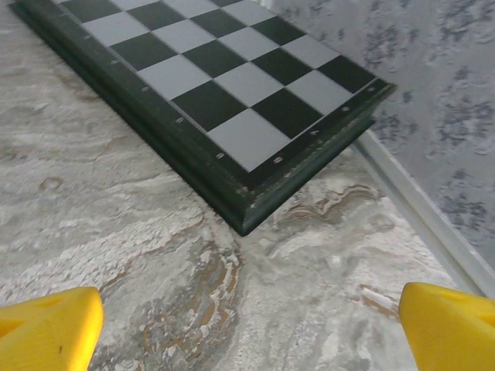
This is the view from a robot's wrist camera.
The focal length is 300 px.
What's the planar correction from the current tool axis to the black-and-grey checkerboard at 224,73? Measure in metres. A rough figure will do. 0.02 metres left, 0.05 metres up
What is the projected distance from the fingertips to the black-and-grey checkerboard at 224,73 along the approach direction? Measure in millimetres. 182 millimetres
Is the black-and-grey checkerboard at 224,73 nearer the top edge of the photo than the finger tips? yes
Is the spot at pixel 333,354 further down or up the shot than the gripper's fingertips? down
